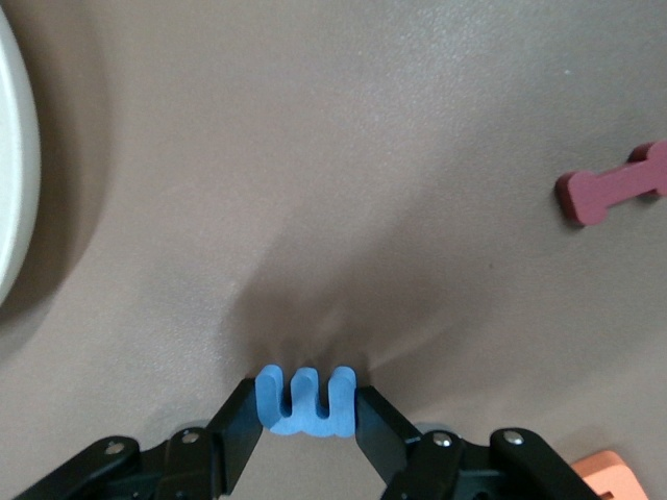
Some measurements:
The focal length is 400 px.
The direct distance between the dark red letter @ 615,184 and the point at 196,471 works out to 5.5 inches.
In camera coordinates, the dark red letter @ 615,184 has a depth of 4.8 inches.
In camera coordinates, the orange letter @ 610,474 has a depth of 5.4 inches.
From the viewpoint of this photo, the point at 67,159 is 5.7 inches away.
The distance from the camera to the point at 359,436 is 5.6 inches.
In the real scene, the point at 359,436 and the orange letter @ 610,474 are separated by 3.4 inches, point to point.
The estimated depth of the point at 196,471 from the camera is 3.7 inches.
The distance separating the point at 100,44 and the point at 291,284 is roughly 4.2 inches.
